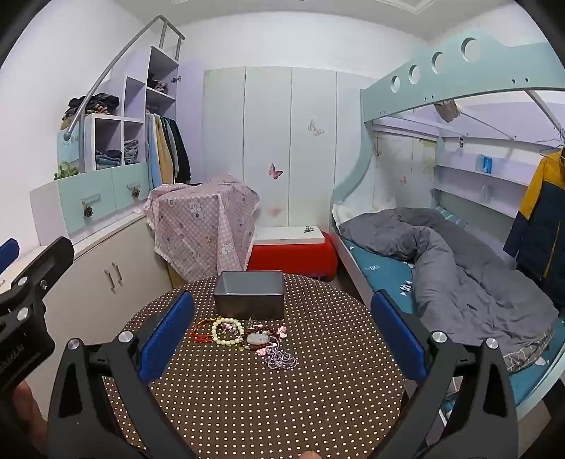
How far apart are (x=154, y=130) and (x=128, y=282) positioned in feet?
3.228

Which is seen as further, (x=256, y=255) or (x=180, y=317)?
(x=256, y=255)

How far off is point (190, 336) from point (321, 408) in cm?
28.2

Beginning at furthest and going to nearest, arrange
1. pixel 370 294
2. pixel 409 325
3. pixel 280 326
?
pixel 370 294 → pixel 280 326 → pixel 409 325

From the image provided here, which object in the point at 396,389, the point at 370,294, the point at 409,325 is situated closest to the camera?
the point at 409,325

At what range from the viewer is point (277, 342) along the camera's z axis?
1.218 feet

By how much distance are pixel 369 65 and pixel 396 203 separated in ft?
4.520

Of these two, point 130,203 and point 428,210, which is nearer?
point 130,203

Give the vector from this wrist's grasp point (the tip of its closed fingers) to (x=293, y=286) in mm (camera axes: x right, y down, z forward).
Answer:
(29, 109, 422)

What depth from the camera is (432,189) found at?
1.865 meters

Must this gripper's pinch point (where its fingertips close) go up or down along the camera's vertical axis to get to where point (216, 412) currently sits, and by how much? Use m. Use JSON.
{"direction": "down", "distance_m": 0.229}

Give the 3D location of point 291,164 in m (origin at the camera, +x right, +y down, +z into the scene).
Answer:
(0.086, -0.569, 1.812)

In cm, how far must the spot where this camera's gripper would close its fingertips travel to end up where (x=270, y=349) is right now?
28.6

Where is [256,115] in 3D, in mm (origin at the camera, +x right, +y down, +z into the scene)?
(-213, -969, 1663)

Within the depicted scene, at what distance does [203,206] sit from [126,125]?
775 millimetres

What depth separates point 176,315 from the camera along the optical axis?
3.47 inches

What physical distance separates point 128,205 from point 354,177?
1.756 meters

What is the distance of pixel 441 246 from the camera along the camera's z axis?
0.868 meters

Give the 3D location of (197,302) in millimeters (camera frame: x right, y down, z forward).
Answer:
(-204, 175, 482)

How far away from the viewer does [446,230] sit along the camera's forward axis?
1195 millimetres

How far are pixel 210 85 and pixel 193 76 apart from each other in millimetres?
189

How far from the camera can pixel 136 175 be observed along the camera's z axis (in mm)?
1095

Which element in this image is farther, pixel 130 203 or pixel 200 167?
pixel 200 167

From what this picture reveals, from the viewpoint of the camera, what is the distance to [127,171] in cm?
100.4

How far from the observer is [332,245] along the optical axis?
173.0 cm

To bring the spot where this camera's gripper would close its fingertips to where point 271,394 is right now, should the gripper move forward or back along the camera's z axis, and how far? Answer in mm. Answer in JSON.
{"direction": "forward", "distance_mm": 134}

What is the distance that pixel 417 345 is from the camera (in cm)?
6.2
